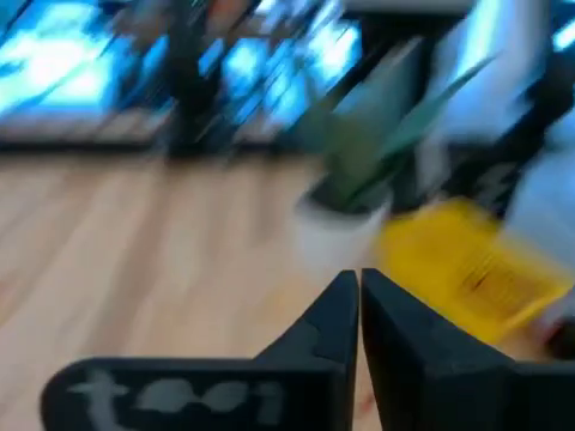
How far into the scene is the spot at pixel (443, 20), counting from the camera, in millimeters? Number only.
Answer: 387
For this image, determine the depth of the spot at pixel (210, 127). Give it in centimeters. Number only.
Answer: 62
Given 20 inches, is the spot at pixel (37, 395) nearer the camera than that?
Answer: yes
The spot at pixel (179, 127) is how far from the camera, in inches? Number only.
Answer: 24
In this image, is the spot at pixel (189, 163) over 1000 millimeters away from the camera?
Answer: no
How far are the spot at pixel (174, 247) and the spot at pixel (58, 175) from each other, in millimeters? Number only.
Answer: 285
